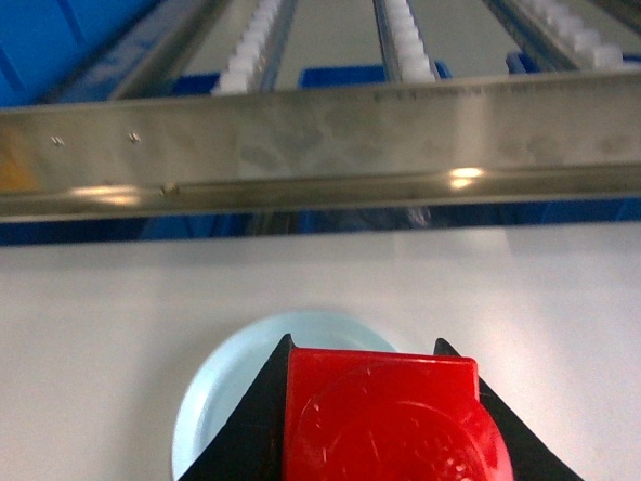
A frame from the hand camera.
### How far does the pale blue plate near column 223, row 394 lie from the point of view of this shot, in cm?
33.7 cm

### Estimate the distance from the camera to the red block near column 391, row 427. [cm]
6.3 cm

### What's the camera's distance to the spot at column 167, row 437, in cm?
32.5 cm

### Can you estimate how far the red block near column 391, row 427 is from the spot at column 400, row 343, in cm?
30.5 cm

